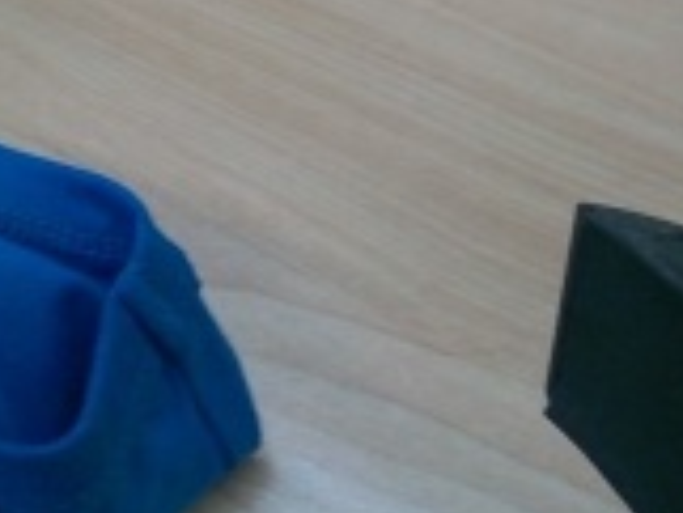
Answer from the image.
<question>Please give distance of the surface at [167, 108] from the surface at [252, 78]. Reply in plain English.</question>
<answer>Between the surface at [167, 108] and the surface at [252, 78], the distance is 22mm.</answer>
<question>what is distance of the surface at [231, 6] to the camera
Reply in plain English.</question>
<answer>The surface at [231, 6] is at a depth of 242mm.</answer>
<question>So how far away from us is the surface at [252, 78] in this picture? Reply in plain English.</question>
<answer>The depth at the surface at [252, 78] is 228mm.</answer>
